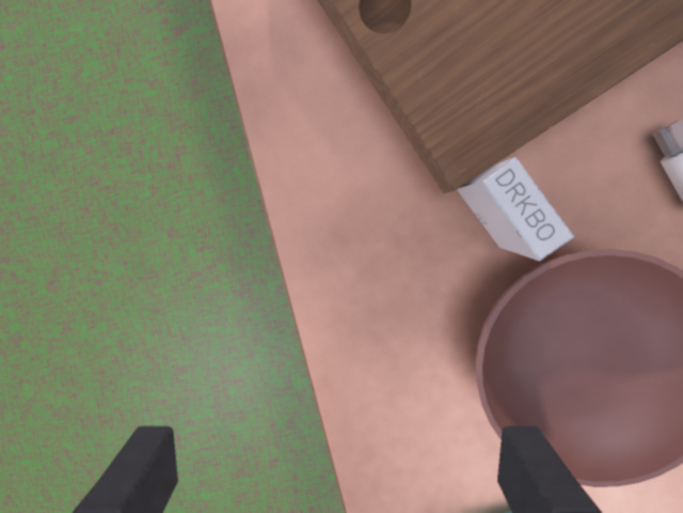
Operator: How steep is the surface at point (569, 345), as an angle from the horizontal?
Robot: 0°.
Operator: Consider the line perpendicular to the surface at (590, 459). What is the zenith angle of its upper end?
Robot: 63°.
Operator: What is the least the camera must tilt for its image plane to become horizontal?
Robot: 9°.
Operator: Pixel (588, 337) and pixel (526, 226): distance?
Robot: 10.7 centimeters.
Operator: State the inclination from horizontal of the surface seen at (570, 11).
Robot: 0°.
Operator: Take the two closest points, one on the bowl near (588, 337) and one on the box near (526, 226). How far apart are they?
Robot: 1.1 centimeters.
